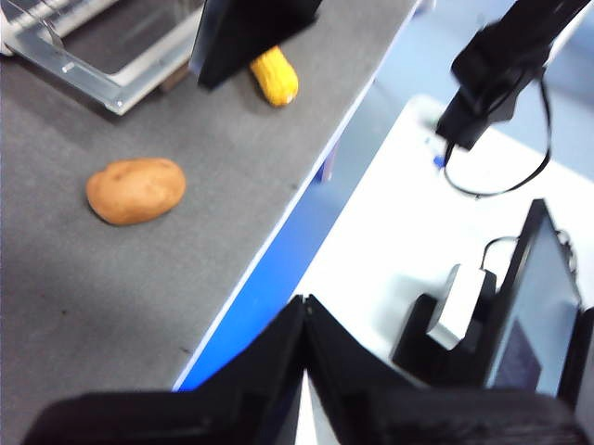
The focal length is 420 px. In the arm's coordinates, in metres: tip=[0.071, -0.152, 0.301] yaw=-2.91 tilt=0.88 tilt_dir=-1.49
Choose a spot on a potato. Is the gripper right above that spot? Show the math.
Potato: pixel (135, 190)
Where the gripper would land: (247, 417)
Offset right in the image: about -0.124 m
Offset up in the image: about 0.201 m
Image right, in the arm's axes = (cos(yaw), sin(yaw)) = (cos(-2.91), sin(-2.91)) = (-0.973, -0.230)
Image up, in the arm's axes = (-sin(yaw), cos(yaw)) = (0.230, -0.973)
Move = offset right * image right + offset up * image up = -0.124 * (-0.973, -0.230) + 0.201 * (0.230, -0.973) = (0.167, -0.167) m
Target = tip + move = (0.071, -0.152) + (0.167, -0.167) = (0.238, -0.319) m
Length of the move = sqrt(0.167^2 + (-0.167)^2) = 0.236 m
Lined up (within 0.02 m)? 0.236 >= 0.02, so no
